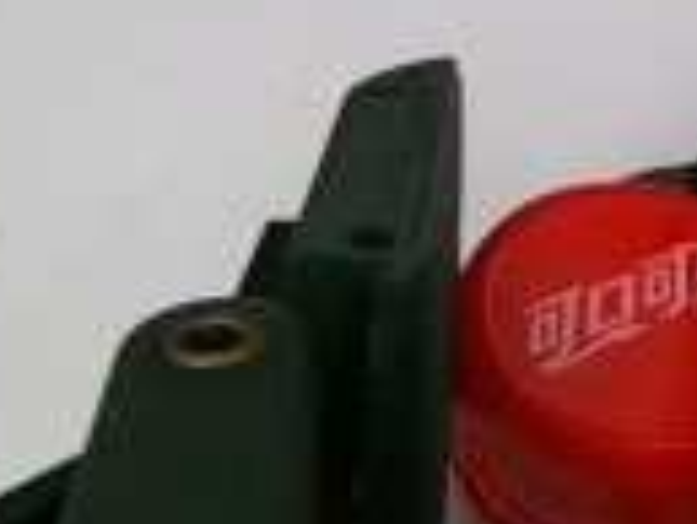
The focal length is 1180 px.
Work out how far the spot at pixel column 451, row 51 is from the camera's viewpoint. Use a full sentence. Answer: In camera coordinates, the spot at pixel column 451, row 51 has a depth of 37.5cm.
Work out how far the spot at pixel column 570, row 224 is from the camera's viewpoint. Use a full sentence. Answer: In camera coordinates, the spot at pixel column 570, row 224 has a depth of 10.7cm.
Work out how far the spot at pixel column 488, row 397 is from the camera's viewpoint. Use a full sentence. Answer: In camera coordinates, the spot at pixel column 488, row 397 has a depth of 9.6cm.
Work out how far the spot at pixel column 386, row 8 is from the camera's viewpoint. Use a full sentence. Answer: In camera coordinates, the spot at pixel column 386, row 8 has a depth of 38.7cm.
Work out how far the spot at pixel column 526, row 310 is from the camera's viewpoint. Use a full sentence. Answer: In camera coordinates, the spot at pixel column 526, row 310 has a depth of 9.9cm.
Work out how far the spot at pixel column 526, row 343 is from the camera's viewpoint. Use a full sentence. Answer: In camera coordinates, the spot at pixel column 526, row 343 has a depth of 9.7cm.
